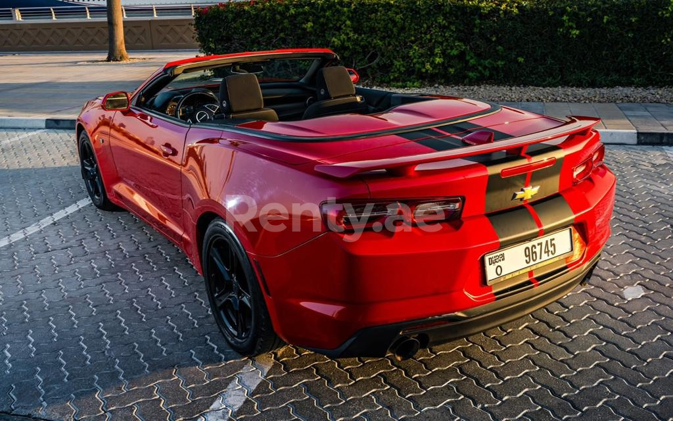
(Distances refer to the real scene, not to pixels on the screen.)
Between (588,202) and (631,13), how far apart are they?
29.4ft

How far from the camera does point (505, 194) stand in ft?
9.27

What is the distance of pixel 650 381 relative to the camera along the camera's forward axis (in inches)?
121

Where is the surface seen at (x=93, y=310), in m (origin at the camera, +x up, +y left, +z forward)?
(-0.62, 1.51, 4.08)

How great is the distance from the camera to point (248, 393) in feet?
10.2

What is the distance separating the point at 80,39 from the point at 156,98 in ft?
82.8

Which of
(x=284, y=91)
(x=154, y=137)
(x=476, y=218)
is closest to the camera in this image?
(x=476, y=218)

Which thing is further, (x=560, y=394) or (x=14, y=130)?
(x=14, y=130)

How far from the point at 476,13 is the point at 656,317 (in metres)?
8.73

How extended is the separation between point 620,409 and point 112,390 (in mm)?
2351

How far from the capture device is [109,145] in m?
5.19

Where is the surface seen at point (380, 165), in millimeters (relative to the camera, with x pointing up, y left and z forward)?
(179, -174, 2615)

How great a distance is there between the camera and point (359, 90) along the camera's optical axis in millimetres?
4855

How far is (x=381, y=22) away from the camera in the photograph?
11945 mm

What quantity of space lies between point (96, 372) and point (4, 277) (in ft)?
5.71

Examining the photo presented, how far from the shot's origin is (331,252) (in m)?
2.65

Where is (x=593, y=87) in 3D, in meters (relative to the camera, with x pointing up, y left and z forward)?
(2.13, -4.44, 11.37)

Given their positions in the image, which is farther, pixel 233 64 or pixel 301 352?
pixel 233 64

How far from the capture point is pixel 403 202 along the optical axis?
266cm

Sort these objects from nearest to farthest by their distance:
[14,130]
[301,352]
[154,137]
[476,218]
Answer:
[476,218]
[301,352]
[154,137]
[14,130]

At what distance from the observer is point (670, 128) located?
833 centimetres

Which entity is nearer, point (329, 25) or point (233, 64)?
point (233, 64)

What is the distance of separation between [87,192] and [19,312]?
273 centimetres
